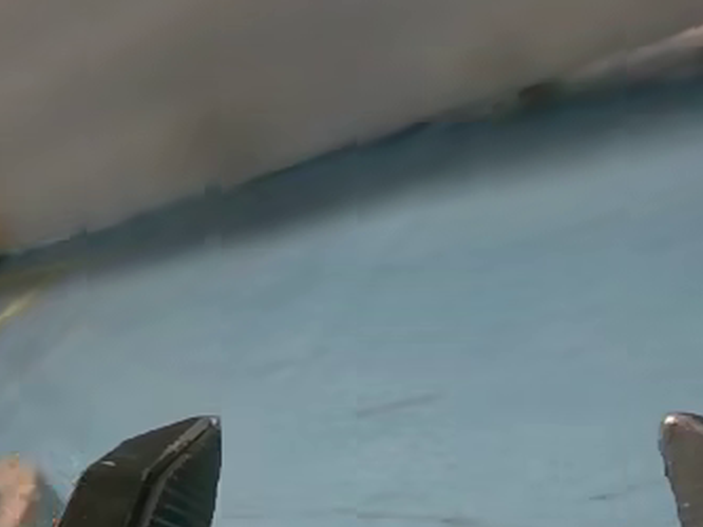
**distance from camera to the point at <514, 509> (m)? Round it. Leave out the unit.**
0.25

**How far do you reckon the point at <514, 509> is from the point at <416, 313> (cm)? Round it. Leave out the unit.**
15

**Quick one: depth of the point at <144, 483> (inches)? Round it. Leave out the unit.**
3

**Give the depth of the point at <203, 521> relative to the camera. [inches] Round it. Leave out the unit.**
4

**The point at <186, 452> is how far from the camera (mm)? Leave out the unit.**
87

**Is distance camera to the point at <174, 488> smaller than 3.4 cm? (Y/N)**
N

